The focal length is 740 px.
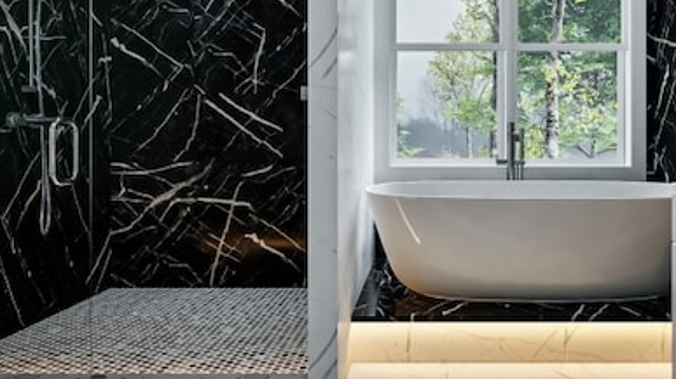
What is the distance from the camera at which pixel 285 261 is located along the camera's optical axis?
4345mm

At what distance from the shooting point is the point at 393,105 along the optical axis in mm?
4509

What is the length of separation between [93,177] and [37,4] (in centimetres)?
104

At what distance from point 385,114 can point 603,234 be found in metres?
1.71

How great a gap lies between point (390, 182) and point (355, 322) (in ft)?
4.17

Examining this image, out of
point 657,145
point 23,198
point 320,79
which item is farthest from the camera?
point 657,145

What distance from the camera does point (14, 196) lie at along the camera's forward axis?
3346mm

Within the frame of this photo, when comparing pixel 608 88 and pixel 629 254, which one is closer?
pixel 629 254

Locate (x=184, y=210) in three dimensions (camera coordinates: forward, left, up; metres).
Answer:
(4.39, 0.87, -0.12)

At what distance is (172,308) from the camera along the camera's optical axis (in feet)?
13.2

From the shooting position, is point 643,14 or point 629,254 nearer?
point 629,254

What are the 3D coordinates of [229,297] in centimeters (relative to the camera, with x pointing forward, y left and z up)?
(421, 59, -59)

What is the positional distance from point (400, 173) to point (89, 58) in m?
1.88

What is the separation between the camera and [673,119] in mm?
3974

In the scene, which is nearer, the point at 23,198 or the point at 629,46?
the point at 23,198

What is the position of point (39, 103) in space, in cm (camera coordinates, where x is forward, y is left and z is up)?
(333, 128, 38)

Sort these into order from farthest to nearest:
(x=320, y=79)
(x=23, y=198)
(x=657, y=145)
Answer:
1. (x=657, y=145)
2. (x=23, y=198)
3. (x=320, y=79)

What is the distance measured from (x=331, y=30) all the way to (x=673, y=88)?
2268 millimetres

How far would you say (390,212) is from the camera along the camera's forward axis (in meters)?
3.39

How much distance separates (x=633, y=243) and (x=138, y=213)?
2.72 metres

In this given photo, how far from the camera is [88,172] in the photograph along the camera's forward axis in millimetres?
3754

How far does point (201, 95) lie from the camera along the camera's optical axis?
4.37 meters

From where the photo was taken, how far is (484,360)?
126 inches
